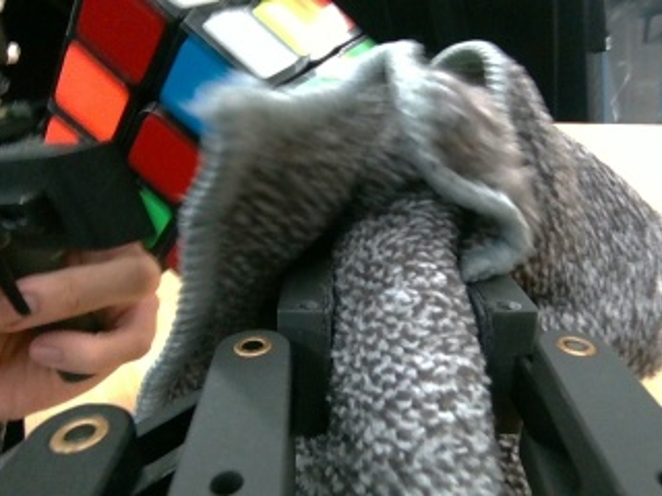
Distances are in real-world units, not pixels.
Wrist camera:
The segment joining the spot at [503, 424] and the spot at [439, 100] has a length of 5.8 cm.
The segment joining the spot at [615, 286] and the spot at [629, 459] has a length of 6.2 cm.
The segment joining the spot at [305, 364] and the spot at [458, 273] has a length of 3.1 cm.
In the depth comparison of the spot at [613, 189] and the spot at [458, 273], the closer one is the spot at [458, 273].
